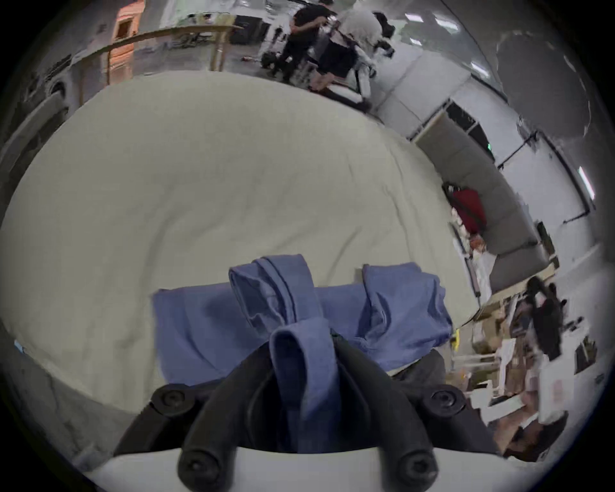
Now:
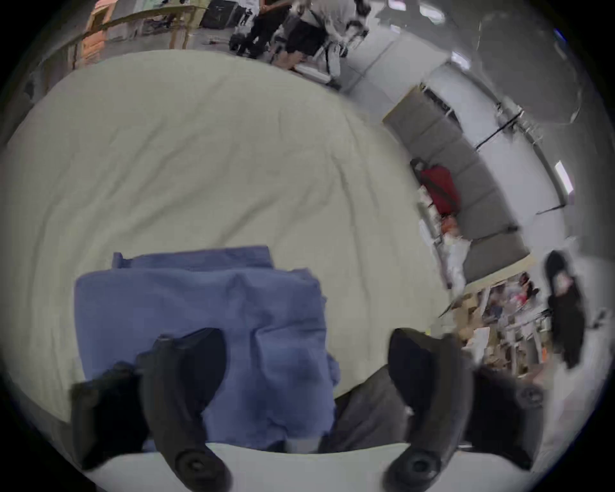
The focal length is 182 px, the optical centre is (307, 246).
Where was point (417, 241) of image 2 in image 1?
[451, 258]
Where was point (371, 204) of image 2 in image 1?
[417, 229]
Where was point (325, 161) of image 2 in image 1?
[385, 196]
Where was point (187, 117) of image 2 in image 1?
[281, 155]
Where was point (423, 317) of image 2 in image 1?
[458, 321]
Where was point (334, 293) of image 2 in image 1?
hidden
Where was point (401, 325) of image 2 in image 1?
hidden
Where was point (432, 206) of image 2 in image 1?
[462, 225]
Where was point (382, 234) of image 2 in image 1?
[427, 254]
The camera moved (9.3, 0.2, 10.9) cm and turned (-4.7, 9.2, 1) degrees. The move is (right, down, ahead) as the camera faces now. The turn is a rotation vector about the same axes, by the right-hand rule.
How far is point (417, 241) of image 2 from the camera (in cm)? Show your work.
In image 1: (451, 258)
Lens distortion: too large to triangulate
Depth ≈ 44.4 cm
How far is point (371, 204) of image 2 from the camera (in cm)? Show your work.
In image 1: (417, 229)
Lens distortion: too large to triangulate
Depth ≈ 37.2 cm
